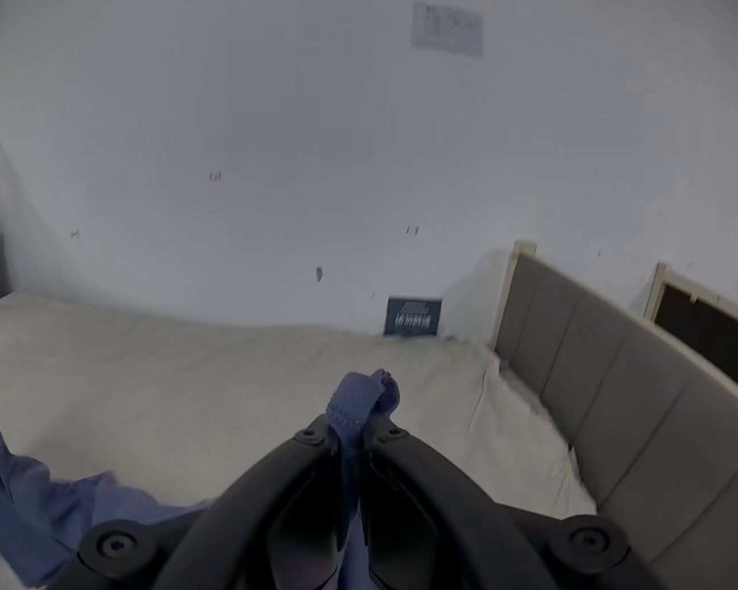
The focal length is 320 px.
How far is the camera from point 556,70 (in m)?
0.762

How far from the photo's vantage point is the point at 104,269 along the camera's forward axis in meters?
0.920

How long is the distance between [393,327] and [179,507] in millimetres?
807

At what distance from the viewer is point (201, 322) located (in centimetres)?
100.5

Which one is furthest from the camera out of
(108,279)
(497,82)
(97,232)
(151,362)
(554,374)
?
(108,279)

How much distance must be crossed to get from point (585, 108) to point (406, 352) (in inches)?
40.08

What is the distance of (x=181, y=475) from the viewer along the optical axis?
0.427 metres

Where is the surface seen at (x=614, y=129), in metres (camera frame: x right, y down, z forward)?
(0.893, -0.574, 0.830)

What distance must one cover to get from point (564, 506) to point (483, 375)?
41.7 cm

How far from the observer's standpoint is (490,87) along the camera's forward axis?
79.1cm

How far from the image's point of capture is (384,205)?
0.912m

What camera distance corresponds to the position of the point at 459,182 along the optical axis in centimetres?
89.6

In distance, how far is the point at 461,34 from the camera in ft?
2.380

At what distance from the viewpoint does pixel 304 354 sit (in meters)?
0.857

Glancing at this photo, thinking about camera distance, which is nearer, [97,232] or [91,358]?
[91,358]

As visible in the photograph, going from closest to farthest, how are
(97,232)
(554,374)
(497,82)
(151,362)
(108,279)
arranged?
(554,374), (151,362), (497,82), (97,232), (108,279)

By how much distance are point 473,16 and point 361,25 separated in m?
0.353

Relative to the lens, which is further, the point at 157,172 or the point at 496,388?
the point at 157,172

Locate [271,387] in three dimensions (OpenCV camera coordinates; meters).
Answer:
(-0.222, 0.216, 0.700)

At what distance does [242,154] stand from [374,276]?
0.546m

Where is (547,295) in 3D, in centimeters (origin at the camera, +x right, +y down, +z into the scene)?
(43.8, 0.6, 71.6)

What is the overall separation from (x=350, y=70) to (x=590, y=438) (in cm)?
105.8

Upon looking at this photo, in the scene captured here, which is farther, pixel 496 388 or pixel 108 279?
pixel 108 279
